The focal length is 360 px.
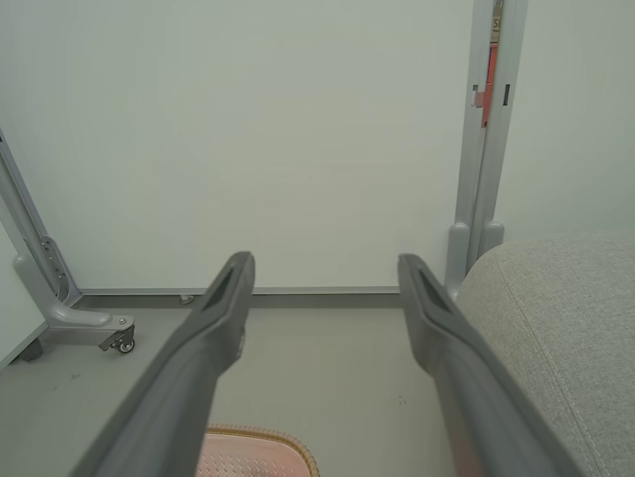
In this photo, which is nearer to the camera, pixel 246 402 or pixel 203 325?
pixel 203 325

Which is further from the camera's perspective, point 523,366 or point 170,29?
point 170,29

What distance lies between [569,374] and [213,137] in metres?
0.66

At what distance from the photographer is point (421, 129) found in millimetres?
665

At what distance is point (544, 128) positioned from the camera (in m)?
0.64

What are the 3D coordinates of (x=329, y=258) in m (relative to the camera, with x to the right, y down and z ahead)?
(0.026, 0.046, 0.813)

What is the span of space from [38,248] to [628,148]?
1.27 meters

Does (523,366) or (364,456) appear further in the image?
(364,456)

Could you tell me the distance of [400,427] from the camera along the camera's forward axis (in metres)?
0.61

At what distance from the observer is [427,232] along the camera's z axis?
76.2 cm

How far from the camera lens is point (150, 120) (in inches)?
27.62

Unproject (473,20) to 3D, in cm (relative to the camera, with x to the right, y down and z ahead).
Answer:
(25.6, -35.6, 57.7)

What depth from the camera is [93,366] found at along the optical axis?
31.40 inches

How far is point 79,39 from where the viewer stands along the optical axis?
2.103 ft

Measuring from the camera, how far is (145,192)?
2.555 ft

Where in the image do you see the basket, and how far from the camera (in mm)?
(255, 447), 467 mm

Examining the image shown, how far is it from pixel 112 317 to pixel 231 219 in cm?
36.7

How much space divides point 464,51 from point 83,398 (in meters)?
0.98
